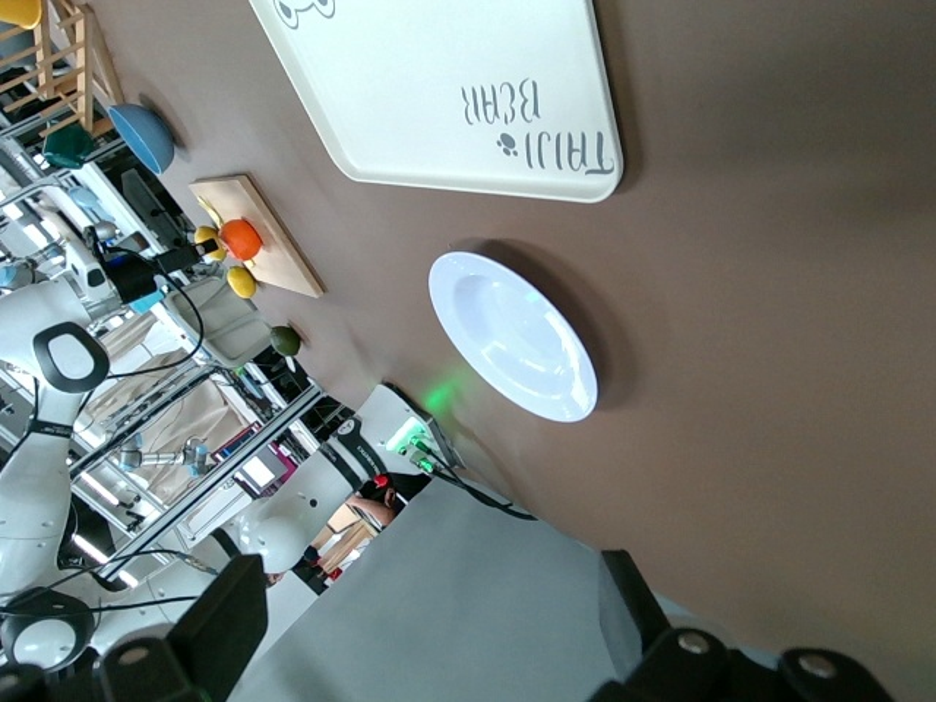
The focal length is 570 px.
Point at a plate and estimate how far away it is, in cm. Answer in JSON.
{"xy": [499, 321], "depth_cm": 61.7}
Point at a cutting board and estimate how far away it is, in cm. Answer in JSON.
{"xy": [231, 196], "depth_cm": 98.5}
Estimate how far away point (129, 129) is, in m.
0.999
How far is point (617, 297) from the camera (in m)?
0.470
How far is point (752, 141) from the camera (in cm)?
30.5
